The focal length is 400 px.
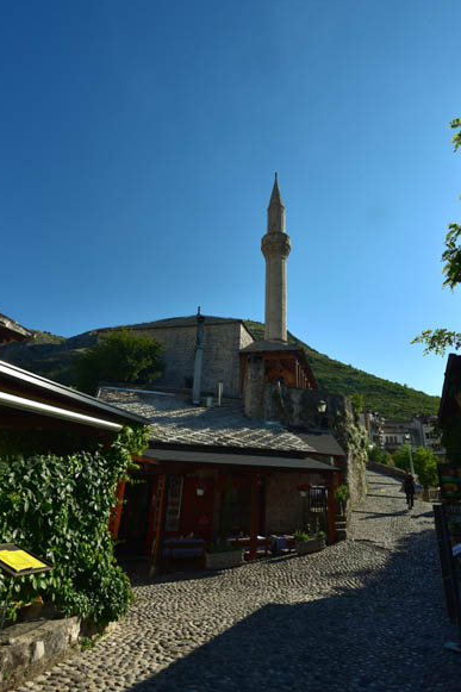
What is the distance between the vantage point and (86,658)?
4.84 meters

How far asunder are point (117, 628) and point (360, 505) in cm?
1716

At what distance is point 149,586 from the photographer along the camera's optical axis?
841 centimetres

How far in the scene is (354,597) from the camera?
7.36m

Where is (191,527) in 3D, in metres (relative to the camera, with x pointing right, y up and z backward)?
(-1.23, -5.73, -13.12)

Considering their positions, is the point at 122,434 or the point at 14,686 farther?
the point at 122,434

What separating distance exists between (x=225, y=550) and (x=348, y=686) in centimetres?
632

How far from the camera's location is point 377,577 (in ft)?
28.5

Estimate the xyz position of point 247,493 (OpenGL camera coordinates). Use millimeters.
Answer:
(614, -5241, -14563)

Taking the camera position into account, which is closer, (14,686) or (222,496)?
(14,686)

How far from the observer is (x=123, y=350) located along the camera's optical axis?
3257cm

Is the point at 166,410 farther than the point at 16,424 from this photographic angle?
Yes

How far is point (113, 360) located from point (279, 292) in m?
14.3

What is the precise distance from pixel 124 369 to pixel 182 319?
7.71 metres

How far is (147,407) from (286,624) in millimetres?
10384

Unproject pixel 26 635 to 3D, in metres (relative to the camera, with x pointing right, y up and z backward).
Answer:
(-2.03, -2.88, -4.25)

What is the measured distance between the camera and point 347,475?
17563 millimetres

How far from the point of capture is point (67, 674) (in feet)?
14.5

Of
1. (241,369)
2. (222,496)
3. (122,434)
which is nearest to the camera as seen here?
(122,434)

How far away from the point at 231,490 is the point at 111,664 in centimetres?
800

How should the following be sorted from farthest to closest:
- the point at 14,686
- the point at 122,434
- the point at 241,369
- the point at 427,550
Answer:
the point at 241,369 → the point at 427,550 → the point at 122,434 → the point at 14,686

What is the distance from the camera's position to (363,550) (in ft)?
37.2

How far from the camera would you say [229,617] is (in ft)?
21.1
